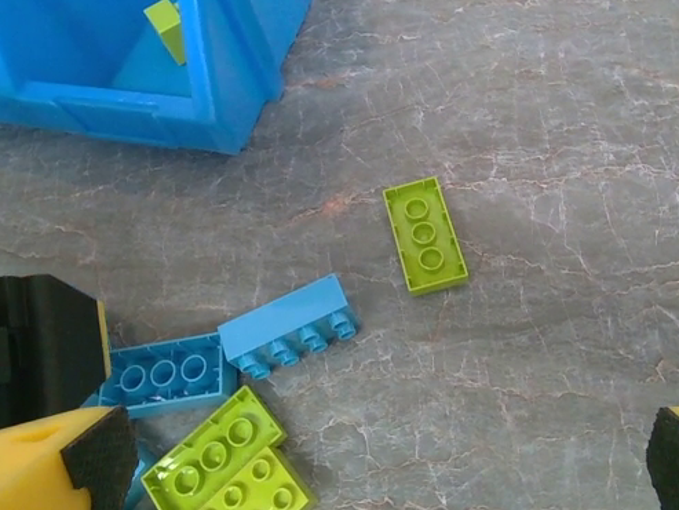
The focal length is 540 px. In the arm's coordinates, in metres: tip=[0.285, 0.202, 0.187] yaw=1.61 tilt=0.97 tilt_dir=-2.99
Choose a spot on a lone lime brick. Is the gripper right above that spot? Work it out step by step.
Lone lime brick: at (427, 236)
Spot straight below the gripper: (454, 491)
Gap right in the picture ≈ -0.007 m
Gap up in the picture ≈ 0.126 m
Picture right, in the arm's axes = (cos(yaw), sin(yaw)) = (cos(1.61), sin(1.61)) = (-0.039, 0.999)
Picture up, in the arm's axes = (-sin(yaw), cos(yaw)) = (-0.999, -0.039)
Move = gap right · picture right + gap up · picture up = -0.007 · (-0.039, 0.999) + 0.126 · (-0.999, -0.039) = (-0.126, -0.012) m
Target = tip + move = (0.285, 0.202) + (-0.126, -0.012) = (0.159, 0.190) m
Distance to move = √((-0.126)² + (-0.012)²) = 0.127 m
Lined up (within 0.02 m)? 0.127 ≥ 0.02, so no
